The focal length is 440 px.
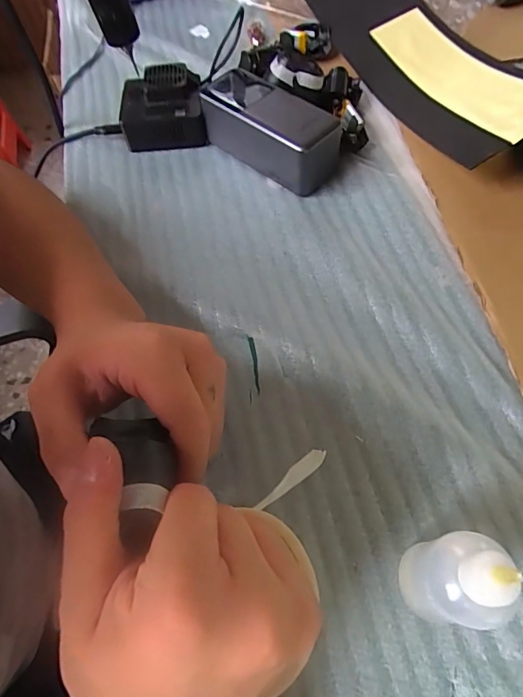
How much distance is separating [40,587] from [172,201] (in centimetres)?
37.5

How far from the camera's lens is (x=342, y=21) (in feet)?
2.564

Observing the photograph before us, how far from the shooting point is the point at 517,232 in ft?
1.192

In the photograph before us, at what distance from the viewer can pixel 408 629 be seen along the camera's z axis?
9.03 inches

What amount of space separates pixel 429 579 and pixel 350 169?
1.133 feet

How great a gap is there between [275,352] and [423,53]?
393 mm

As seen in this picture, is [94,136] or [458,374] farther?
[94,136]

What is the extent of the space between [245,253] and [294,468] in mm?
180

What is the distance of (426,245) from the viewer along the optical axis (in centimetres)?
35.8

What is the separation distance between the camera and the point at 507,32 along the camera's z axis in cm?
55.1

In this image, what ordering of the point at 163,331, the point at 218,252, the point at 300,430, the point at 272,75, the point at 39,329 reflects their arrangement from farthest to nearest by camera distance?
the point at 39,329 → the point at 272,75 → the point at 218,252 → the point at 300,430 → the point at 163,331

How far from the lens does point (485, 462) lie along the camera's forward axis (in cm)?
26.7

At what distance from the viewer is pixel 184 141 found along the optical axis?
1.431ft

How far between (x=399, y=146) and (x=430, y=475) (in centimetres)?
31.8

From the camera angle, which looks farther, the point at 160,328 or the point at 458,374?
the point at 458,374

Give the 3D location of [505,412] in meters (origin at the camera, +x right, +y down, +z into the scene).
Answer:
(0.156, 0.041, 0.282)

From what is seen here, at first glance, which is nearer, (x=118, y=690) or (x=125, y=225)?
(x=118, y=690)

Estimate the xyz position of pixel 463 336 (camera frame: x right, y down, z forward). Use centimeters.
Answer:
(14.1, -0.8, 30.8)

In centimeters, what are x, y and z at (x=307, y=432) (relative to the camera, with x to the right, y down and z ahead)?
(3.0, 5.4, 28.4)

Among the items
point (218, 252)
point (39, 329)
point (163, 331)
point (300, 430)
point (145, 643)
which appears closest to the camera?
point (145, 643)

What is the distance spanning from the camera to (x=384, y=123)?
1.446ft

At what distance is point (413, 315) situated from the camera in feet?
1.048

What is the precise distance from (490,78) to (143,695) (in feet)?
1.733
